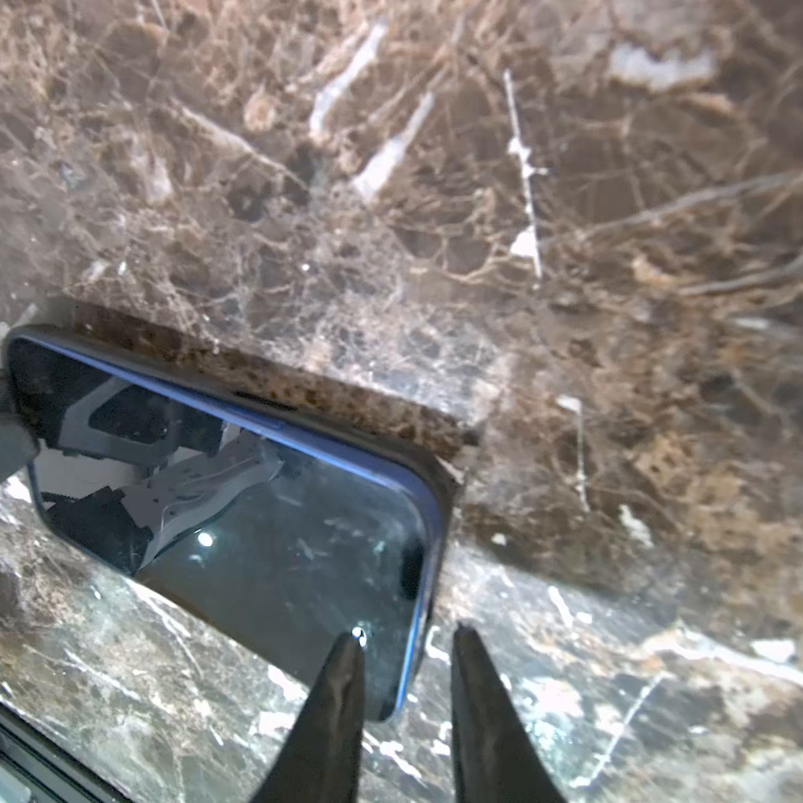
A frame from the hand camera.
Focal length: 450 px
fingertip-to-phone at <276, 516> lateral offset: 32 millimetres to the left
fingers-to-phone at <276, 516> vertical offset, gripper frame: 10 millimetres up
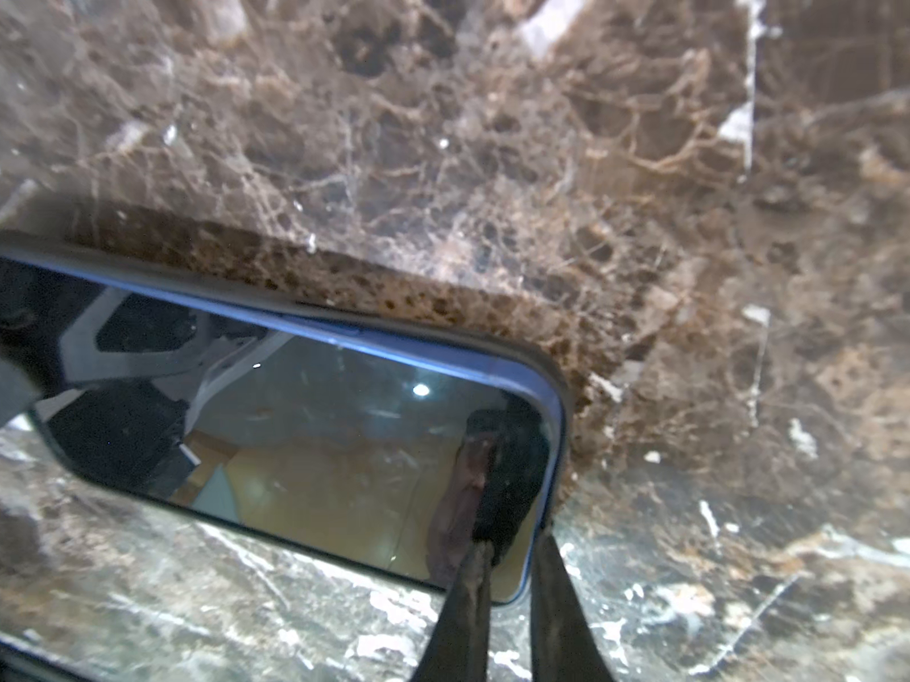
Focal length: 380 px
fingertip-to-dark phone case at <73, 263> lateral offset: 97 millimetres to the left
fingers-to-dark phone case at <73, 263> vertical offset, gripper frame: 63 millimetres up
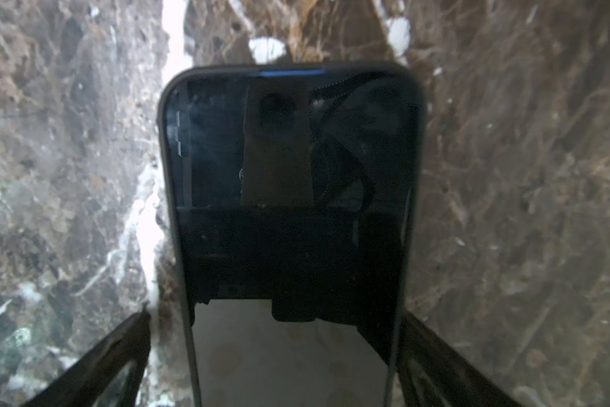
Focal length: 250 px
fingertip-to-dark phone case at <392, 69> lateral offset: 37 millimetres to the right
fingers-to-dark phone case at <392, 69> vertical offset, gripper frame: 83 millimetres up
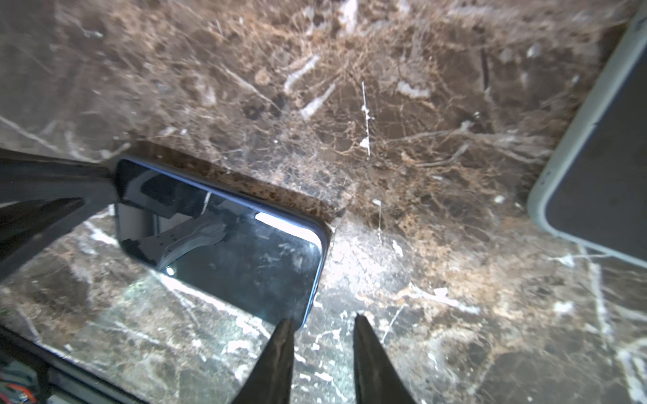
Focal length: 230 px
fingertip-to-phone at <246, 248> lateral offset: 46 millimetres to the left
